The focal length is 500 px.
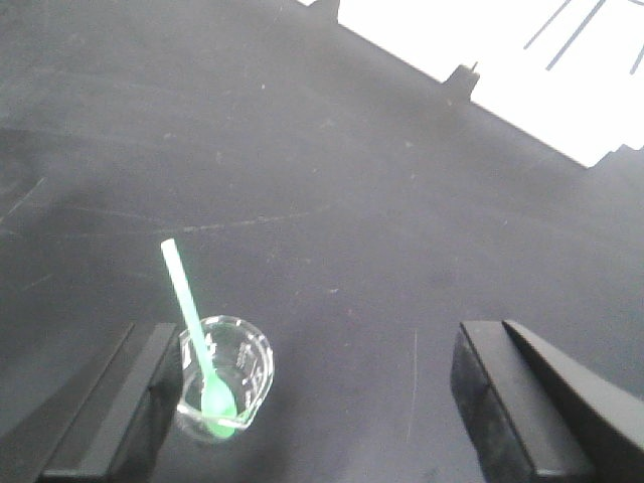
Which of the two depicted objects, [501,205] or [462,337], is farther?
[501,205]

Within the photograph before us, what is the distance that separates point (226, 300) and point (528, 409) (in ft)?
0.838

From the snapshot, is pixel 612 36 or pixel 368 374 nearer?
pixel 368 374

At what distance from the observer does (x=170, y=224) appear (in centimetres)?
34.5

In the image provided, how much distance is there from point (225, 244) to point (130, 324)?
3.19 inches

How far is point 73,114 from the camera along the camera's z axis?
1.254 ft

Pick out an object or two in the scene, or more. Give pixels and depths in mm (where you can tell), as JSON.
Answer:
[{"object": "green spoon", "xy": [186, 303], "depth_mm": 232}, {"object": "small glass beaker", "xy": [248, 366]}]

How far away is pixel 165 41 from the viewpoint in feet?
1.494

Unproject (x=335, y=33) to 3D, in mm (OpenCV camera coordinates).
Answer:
(16, -202, 523)

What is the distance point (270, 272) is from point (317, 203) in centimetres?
7.4

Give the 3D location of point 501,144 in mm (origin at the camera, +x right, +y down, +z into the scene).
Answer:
(173, -79, 479)

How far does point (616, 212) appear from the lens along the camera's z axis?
0.460m

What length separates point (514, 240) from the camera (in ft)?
1.348

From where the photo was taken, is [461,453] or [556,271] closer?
[461,453]

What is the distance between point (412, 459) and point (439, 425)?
28 millimetres

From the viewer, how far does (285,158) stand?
40.5 cm

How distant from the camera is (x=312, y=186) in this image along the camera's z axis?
39.5 cm

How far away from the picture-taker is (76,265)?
315 millimetres
